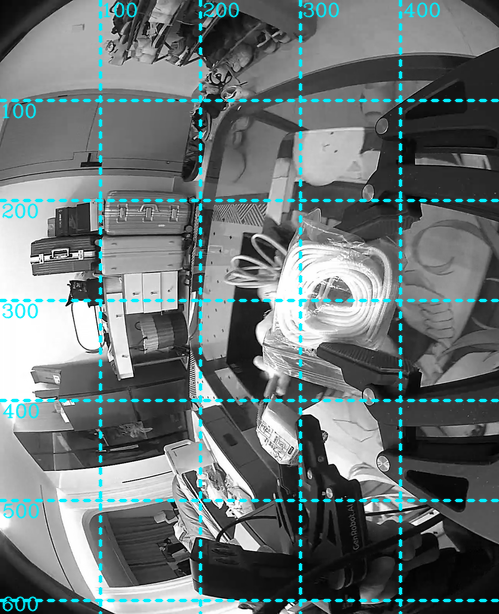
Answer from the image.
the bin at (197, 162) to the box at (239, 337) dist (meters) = 1.01
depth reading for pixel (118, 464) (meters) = 1.94
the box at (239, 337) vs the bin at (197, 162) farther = bin
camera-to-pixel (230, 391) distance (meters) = 0.50
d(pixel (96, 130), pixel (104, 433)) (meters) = 3.12
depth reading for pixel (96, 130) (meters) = 1.32
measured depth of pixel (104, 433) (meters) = 1.84
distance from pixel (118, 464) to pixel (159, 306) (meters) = 2.27
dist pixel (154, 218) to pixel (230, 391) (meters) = 1.56
